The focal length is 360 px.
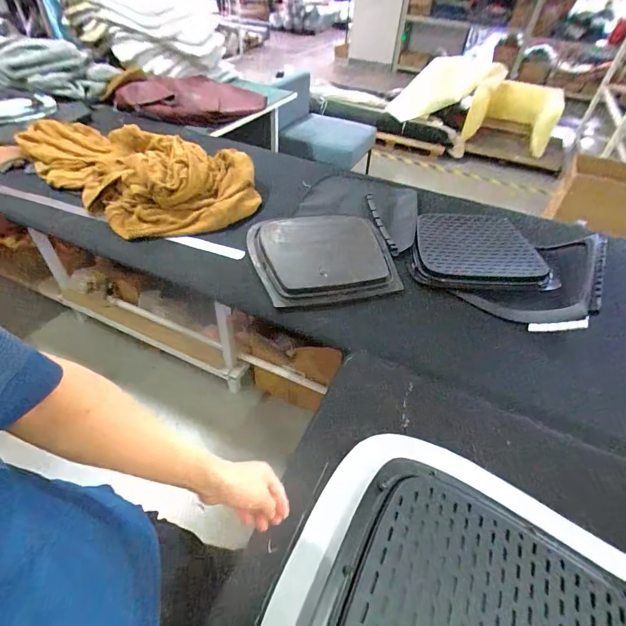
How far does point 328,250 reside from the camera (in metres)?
1.104

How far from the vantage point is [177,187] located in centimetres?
118.3

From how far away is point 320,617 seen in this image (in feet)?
1.699

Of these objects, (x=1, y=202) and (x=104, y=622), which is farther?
(x=1, y=202)

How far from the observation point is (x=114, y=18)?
206.2 cm

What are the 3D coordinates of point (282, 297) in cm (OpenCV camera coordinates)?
(-8.3, -4.3, 99.3)

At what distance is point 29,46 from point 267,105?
3.869 ft

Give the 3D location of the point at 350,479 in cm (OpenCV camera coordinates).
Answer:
(6.9, 30.7, 67.2)

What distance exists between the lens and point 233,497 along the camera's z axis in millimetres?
487

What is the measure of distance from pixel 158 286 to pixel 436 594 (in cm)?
146.4

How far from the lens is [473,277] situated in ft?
3.435

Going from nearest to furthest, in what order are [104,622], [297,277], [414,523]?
[104,622], [414,523], [297,277]

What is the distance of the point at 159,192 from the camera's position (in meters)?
1.191

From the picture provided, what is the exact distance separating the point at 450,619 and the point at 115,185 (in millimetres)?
1424

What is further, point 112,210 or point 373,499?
point 112,210

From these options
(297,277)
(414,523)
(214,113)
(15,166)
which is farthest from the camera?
(214,113)

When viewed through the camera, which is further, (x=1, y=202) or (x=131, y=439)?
(x=1, y=202)

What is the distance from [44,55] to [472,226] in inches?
89.31

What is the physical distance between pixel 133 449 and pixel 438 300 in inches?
33.33

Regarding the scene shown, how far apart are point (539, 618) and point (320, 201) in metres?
1.320

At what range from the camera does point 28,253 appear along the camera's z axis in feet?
5.313

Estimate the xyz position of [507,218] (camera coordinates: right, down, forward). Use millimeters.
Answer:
(666, -322, 1244)

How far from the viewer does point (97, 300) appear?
1.662 meters
